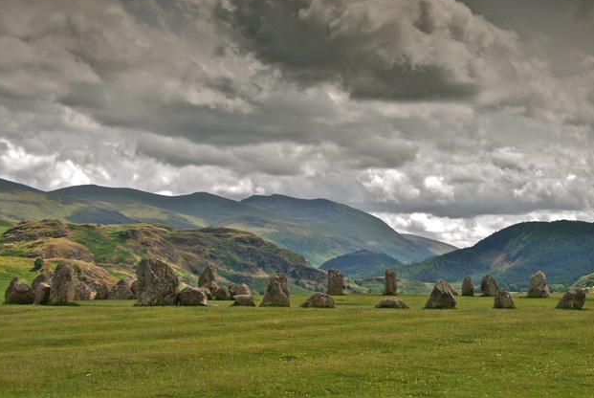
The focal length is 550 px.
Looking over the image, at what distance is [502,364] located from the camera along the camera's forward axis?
32.2 meters

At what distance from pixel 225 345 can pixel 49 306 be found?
33.0 meters

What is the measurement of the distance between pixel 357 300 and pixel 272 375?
142 feet

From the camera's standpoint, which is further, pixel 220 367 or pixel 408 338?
pixel 408 338

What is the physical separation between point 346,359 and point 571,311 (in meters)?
32.3

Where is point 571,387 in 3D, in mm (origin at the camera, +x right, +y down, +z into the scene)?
(13961, 9626, 27188)

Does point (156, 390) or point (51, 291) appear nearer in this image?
point (156, 390)

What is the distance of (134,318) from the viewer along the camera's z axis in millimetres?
51055

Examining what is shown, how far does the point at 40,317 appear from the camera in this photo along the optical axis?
2063 inches

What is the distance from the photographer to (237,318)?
1994 inches

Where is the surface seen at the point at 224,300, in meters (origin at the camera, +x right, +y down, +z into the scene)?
(-9.55, 13.53, 73.87)

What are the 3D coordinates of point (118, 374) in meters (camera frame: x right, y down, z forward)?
(-10.10, 9.97, 32.06)

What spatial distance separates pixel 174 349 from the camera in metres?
37.6

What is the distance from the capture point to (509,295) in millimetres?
60475

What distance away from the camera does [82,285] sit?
263 ft

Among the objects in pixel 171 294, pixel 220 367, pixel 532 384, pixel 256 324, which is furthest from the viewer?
pixel 171 294

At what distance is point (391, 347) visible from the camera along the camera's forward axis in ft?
123

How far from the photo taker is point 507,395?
86.4 ft

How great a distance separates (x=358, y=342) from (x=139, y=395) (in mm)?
16395

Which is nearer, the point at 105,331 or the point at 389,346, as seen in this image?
the point at 389,346

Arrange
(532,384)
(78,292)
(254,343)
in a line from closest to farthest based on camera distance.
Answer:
(532,384) → (254,343) → (78,292)

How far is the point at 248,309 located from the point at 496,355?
1149 inches

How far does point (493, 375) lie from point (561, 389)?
3.78 meters
